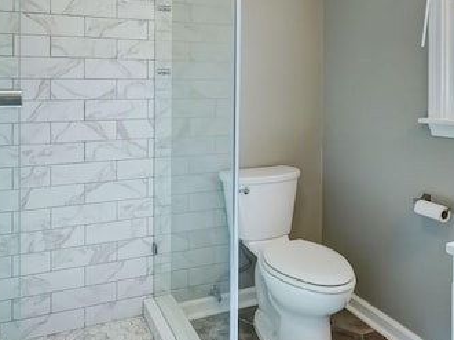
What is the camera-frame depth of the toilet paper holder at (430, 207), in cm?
165.5
